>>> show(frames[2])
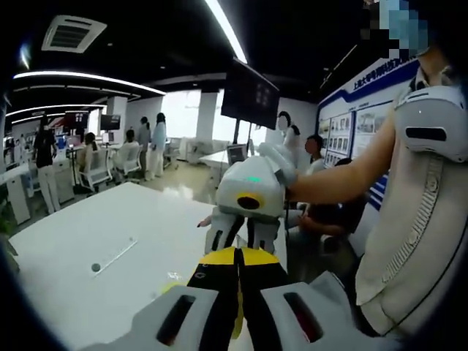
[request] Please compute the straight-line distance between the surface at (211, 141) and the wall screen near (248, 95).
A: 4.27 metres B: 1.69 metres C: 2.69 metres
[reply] A
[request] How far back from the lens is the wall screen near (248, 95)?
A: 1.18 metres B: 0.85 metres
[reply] B
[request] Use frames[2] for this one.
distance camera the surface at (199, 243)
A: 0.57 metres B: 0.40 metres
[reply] A
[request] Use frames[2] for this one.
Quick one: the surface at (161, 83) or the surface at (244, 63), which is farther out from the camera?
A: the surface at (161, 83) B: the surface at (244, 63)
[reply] A
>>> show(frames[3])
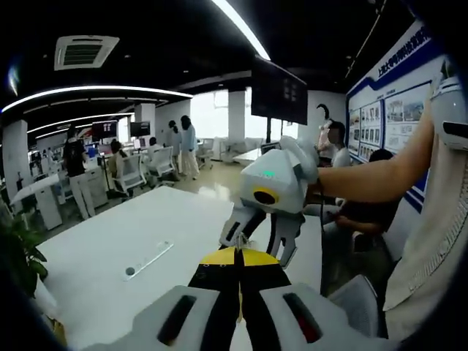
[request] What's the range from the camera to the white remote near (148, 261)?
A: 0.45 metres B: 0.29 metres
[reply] A
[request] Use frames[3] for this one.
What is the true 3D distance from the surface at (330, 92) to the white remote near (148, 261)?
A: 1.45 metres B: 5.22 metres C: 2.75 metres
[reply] B
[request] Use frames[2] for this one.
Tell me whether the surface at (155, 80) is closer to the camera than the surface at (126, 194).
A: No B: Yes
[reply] A
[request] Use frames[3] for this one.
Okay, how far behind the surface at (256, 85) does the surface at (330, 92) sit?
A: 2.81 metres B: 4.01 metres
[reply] A
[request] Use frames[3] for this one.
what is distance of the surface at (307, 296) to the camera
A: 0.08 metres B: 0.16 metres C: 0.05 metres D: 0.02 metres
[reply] C
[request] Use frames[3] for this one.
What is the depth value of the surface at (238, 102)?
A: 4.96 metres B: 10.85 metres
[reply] A
